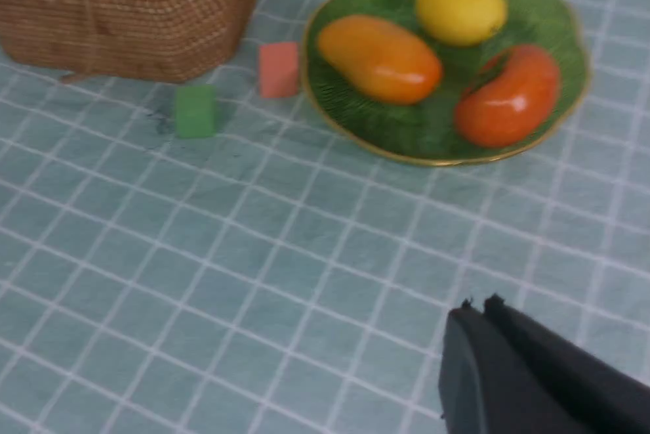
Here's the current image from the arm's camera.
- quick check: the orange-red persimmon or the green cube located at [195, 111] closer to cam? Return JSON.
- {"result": "orange-red persimmon"}
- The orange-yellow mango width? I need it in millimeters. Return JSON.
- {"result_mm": 68}
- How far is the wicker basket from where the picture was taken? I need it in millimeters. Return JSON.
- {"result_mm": 567}
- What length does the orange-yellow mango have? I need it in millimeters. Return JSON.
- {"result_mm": 119}
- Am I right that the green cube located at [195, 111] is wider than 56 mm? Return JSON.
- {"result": false}
